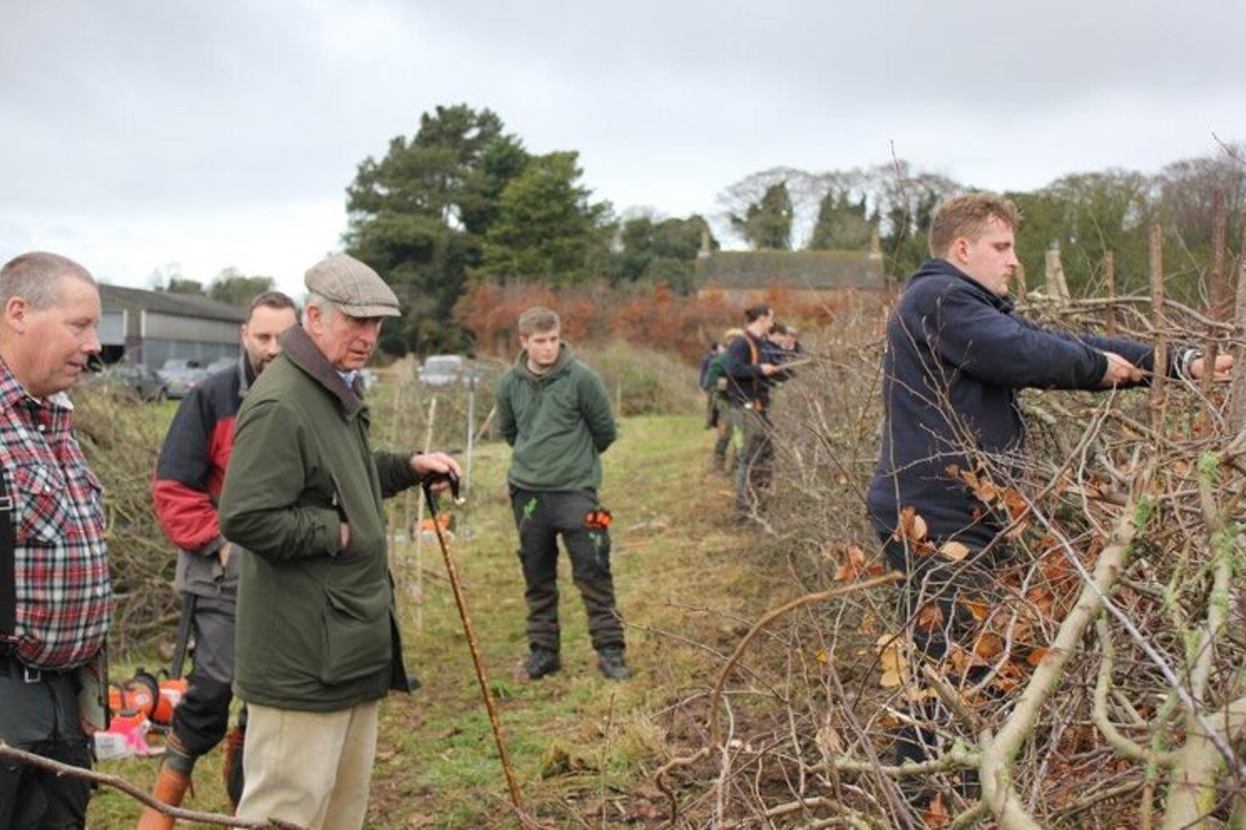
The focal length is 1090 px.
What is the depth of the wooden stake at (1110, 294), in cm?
409.0
